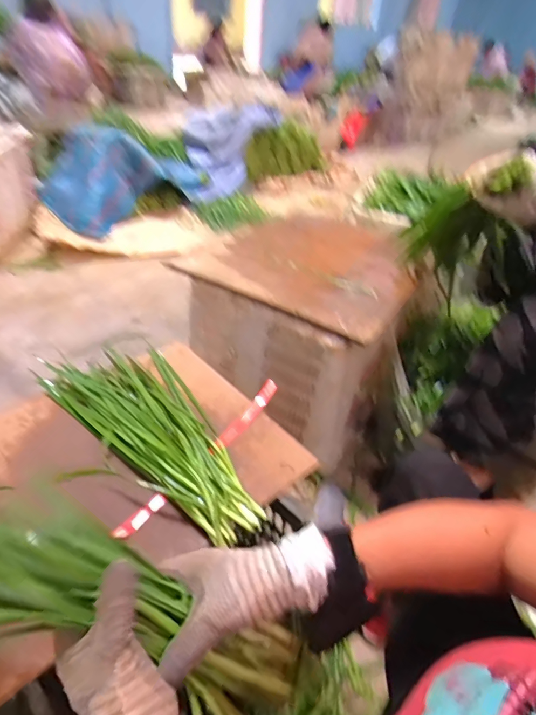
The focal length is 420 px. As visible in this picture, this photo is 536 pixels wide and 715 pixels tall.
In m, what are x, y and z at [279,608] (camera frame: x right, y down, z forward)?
(0.009, 0.204, 0.341)

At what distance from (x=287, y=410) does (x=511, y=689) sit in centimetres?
69.1

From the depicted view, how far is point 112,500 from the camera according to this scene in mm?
550

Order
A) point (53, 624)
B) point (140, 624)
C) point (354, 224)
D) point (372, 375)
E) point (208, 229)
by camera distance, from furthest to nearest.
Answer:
point (208, 229) > point (354, 224) > point (372, 375) > point (140, 624) > point (53, 624)

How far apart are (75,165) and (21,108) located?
0.64m

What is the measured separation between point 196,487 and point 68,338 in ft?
3.10

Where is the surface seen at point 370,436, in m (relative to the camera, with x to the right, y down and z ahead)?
(0.252, 0.195, 1.035)

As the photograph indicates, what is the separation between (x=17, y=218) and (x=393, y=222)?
1.62 meters

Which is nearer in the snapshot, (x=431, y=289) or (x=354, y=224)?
(x=431, y=289)

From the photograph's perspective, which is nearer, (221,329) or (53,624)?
(53,624)

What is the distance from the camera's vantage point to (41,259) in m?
1.67

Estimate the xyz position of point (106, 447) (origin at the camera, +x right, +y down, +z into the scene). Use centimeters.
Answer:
(-22.9, 12.8, 59.4)

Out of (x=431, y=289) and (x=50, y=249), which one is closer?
(x=431, y=289)

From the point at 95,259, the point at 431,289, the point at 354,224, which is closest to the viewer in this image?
the point at 431,289

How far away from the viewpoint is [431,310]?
3.651ft

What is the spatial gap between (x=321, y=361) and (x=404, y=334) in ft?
1.10

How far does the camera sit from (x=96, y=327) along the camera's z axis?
1.35 metres

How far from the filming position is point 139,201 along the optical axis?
2.09m

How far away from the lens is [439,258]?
962 mm

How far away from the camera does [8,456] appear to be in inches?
23.12

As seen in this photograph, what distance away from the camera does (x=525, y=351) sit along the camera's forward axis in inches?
25.73

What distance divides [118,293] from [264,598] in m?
1.45

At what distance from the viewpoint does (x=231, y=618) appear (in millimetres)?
327
